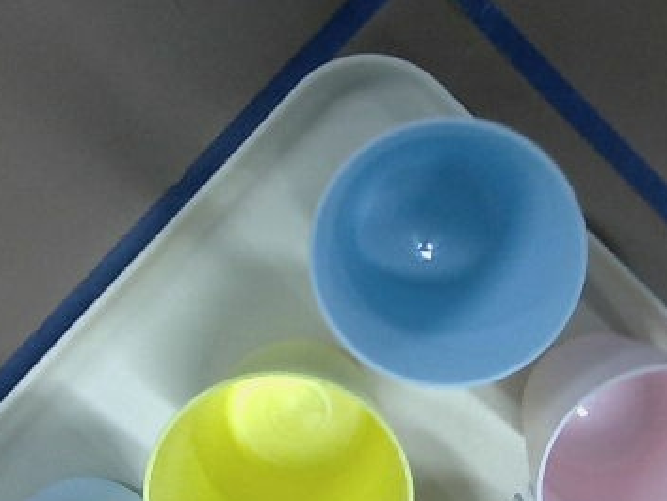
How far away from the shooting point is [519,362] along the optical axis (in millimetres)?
229

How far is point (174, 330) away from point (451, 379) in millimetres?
126

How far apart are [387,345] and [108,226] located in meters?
0.13

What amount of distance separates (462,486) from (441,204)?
0.349 ft

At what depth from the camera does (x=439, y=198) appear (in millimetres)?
295

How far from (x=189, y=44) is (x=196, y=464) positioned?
0.14 meters

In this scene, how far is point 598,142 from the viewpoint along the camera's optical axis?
31.0 centimetres

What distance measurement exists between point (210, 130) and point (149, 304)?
66 millimetres

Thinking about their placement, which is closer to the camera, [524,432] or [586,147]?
[524,432]

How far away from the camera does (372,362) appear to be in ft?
0.75

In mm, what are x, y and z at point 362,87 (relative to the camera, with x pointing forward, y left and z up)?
(306, -10, 56)

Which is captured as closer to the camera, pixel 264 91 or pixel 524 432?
pixel 524 432

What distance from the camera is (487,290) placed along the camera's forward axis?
278mm

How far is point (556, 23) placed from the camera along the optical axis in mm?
306

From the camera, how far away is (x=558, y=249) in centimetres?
24.6

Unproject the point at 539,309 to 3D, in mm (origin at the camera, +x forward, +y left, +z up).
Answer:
(243, -58, -17)

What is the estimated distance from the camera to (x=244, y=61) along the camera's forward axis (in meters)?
0.31

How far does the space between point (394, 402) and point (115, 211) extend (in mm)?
121

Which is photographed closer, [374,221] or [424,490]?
[374,221]

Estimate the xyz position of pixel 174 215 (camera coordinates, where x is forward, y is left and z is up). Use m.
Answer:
(0.317, 0.057, 0.012)

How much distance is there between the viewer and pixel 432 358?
242 mm
